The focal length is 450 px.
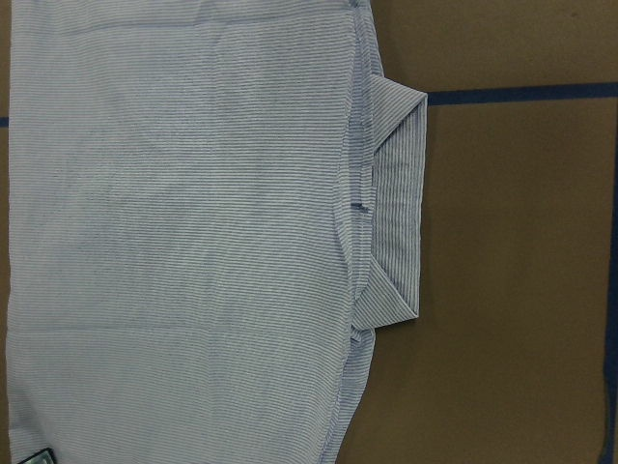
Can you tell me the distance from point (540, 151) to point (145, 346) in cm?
34.9

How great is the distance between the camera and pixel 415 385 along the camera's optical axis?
34.1 centimetres

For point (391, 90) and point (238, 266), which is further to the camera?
point (238, 266)

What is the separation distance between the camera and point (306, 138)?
353 mm

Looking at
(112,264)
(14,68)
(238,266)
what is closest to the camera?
(238,266)

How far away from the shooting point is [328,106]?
0.346 metres

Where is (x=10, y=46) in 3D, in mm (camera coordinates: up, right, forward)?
(182, -297, 439)

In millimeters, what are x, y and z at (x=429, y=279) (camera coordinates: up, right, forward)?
(-37, 89, 336)

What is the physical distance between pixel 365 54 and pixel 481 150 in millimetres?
113

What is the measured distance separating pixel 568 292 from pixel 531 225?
0.172 ft

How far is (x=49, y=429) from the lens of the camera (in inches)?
16.76

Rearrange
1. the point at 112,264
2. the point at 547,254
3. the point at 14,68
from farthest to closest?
the point at 14,68 > the point at 112,264 > the point at 547,254

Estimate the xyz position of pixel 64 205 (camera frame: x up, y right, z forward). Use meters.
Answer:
(0.024, -0.235, 0.425)

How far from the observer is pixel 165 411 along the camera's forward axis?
0.386m

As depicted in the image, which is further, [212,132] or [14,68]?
[14,68]

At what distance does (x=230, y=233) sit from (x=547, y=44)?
0.892ft

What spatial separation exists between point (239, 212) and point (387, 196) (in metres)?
0.121

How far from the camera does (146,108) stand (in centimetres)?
39.2

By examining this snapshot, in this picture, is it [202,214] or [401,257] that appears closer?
[401,257]

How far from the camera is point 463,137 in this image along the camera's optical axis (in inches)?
12.80

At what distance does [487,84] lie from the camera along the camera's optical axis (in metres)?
0.319

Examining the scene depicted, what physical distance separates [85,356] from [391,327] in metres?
0.276

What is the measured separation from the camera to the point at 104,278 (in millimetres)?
403
